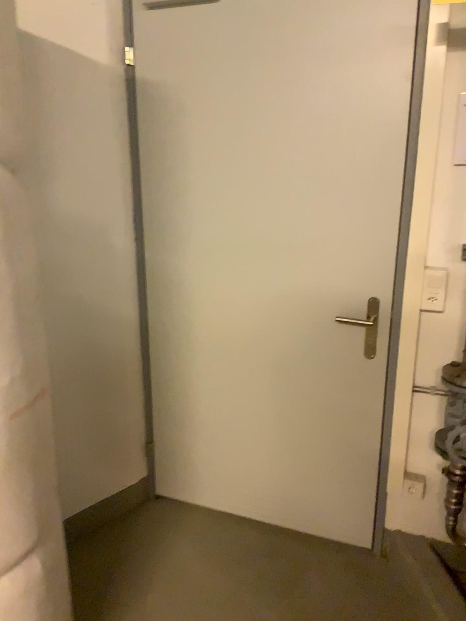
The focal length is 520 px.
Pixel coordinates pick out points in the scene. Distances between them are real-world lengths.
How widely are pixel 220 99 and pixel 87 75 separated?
48cm

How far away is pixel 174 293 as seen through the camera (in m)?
2.12

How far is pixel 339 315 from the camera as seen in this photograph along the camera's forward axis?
1.89 metres

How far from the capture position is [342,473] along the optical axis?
2.05 m

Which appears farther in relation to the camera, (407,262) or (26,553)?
(407,262)

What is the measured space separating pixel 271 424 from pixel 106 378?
0.71m

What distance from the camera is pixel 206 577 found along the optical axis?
197cm

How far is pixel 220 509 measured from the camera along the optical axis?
231 cm

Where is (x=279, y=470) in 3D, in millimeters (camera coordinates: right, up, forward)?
(195, -693, 2148)

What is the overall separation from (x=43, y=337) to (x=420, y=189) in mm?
1347

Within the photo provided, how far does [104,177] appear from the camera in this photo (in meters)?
1.96

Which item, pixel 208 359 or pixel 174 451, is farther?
pixel 174 451

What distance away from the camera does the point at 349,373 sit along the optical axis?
6.33 ft

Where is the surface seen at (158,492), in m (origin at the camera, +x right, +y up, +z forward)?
(-0.35, -0.88, 2.41)

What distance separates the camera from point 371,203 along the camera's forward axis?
1.75m

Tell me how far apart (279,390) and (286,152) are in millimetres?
905

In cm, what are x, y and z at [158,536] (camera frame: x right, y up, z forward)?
(-31, -98, 219)

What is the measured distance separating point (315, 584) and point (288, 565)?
0.13 metres

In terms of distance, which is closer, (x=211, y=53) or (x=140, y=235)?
(x=211, y=53)

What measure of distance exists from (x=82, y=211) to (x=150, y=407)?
3.01 ft

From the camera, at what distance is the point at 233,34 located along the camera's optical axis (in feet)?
5.81

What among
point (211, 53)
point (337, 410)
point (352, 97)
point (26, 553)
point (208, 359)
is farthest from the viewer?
point (208, 359)

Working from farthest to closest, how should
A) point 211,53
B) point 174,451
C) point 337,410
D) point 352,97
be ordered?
point 174,451 → point 337,410 → point 211,53 → point 352,97
